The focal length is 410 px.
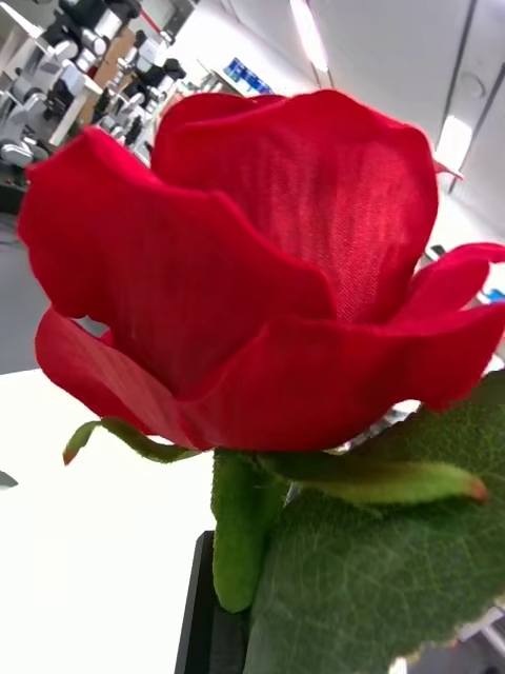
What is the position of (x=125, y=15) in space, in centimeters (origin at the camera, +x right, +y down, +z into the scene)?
(-66.0, -171.0, 216.4)

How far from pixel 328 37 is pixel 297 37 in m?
0.688

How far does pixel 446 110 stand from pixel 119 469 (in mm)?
4898

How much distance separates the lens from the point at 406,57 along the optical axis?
388.2 cm

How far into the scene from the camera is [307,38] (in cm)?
480.5

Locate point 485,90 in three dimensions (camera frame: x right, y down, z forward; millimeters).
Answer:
(2008, -2112, 3482)

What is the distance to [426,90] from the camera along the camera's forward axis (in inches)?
161.40

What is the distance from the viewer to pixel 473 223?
5.381m

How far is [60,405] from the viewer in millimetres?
583

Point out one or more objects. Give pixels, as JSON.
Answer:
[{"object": "red bloom", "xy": [253, 304]}]

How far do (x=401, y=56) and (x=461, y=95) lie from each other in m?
0.695

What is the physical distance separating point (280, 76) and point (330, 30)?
60.74 inches

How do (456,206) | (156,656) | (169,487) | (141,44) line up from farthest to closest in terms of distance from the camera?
(456,206)
(141,44)
(169,487)
(156,656)

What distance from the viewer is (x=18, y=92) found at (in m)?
2.294

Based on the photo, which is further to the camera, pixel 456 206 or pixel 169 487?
pixel 456 206

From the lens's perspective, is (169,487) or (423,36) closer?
(169,487)

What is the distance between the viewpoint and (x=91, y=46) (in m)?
2.195

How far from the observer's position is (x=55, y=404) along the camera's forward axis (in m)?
0.579
